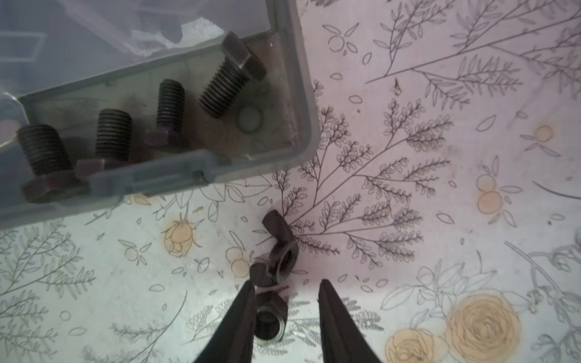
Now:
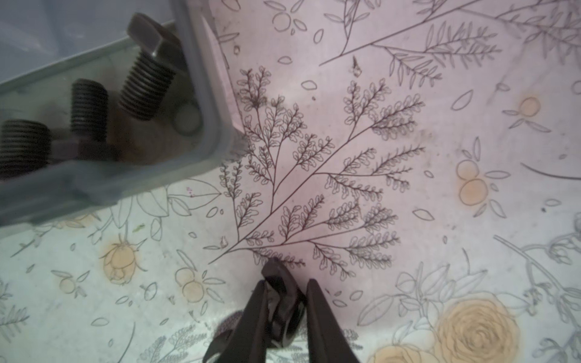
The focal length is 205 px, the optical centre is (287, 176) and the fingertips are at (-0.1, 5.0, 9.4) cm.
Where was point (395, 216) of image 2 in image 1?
[421, 217]
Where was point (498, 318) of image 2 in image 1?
[503, 313]
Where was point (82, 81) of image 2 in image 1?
[168, 81]
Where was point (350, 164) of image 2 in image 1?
[385, 169]
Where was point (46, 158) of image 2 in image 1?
[128, 142]
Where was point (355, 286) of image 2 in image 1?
[381, 275]
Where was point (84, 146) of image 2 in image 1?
[171, 136]
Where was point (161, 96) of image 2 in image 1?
[232, 99]
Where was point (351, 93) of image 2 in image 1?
[391, 109]
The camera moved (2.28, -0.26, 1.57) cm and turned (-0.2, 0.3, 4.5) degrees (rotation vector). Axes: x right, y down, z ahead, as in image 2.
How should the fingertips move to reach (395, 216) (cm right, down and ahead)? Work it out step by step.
Match in image 1: (421, 217)
Lens distortion: small
Without the rotation = (421, 217) rotated by (0.2, -0.3, -4.5) degrees = (422, 206)
Parallax in x = 422 - 395 = 27 px
Pixels from centre = 422 - 287 = 135 px
Depth = (focal length * move right - pixels from centre * move ahead) / parallax = (205 * 2.28 - 135 * 1.57) / 27 = (467.4 - 211.95) / 27 = 255.45 / 27 = 9.5 cm
Right of the camera = (x - centre x) * depth / focal length = (395 - 287) * 9.5 / 205 = 5.0 cm
Down from the camera = (y - centre y) * depth / focal length = (216 - 176) * 9.5 / 205 = 1.9 cm
From the fingertips = (right, down, depth) - fingertips = (5.0, 1.9, 9.5) - (-0.1, 5.0, 9.4) = (5.1, -3.1, 0.1) cm
Is that point where the fingertips would close? no
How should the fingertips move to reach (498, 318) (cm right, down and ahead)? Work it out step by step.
Match in image 1: (503, 313)
Lens distortion: small
Without the rotation = (503, 313) rotated by (0.2, -0.3, -4.5) degrees = (510, 294)
Parallax in y = 294 - 318 = -24 px
Pixels from centre = 294 - 176 = 118 px
Depth = (focal length * move down - pixels from centre * move ahead) / parallax = (205 * (-0.26) - 118 * 1.57) / (-24) = (-53.3 - 185.26) / (-24) = -238.56 / (-24) = 9.9 cm
Right of the camera: about 10.3 cm
Down from the camera: about 6.5 cm
From the fingertips = (right, down, depth) - fingertips = (10.3, 6.5, 9.9) - (-0.1, 5.0, 9.4) = (10.4, 1.5, 0.5) cm
Is that point where the fingertips would close? no
